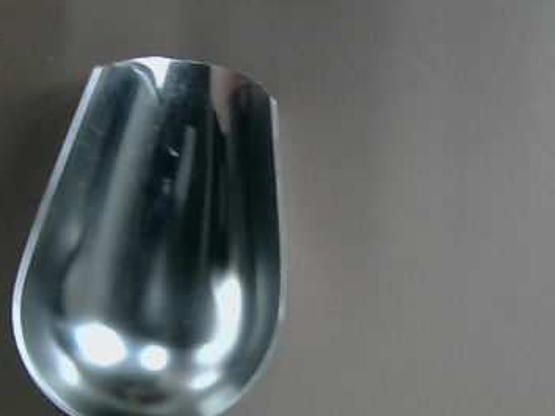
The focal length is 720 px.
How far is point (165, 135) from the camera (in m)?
0.287
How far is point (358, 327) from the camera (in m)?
0.323
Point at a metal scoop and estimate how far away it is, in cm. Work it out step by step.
Location: (148, 288)
Opposite edges: (13, 320), (239, 398)
Size in pixels = √((239 - 13)² + (398 - 320)²) = 239 px
Actual size ≈ 8.7 cm
Distance = focal length × actual size / size in pixels = 720 × 8.7 / 239 = 26.2 cm
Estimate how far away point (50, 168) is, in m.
0.299
